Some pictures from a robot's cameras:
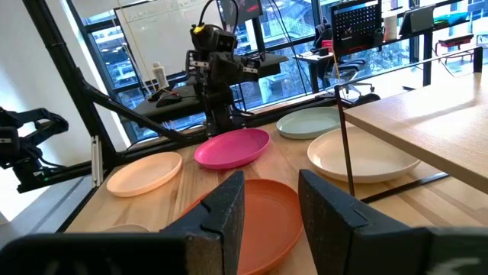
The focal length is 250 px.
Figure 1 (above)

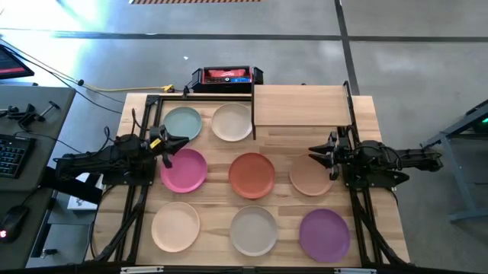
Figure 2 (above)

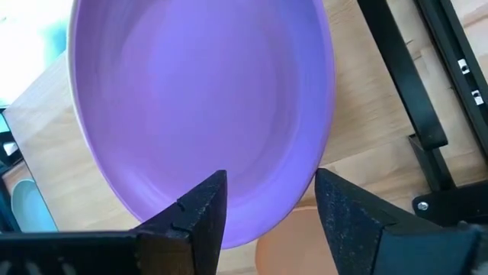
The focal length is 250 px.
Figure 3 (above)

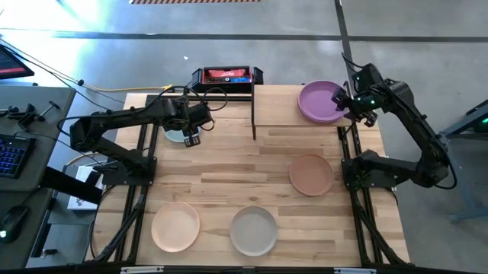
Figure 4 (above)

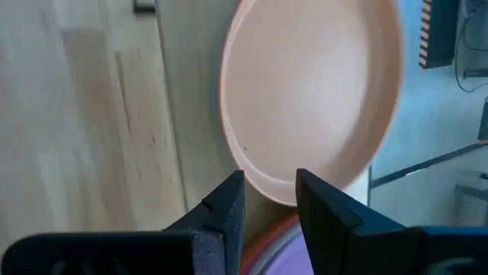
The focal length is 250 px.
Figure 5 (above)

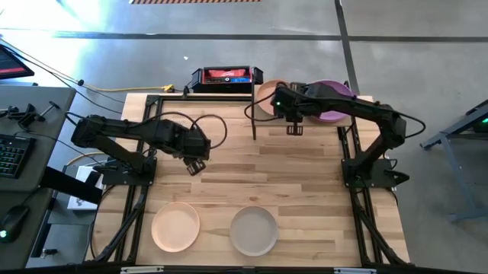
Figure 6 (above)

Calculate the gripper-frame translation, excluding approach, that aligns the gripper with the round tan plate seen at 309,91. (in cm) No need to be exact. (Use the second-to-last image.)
Right: 4 cm and up: 2 cm
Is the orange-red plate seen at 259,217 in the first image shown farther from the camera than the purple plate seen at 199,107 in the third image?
Yes
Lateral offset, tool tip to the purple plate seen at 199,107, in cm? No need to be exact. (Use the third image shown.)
Left: 4 cm
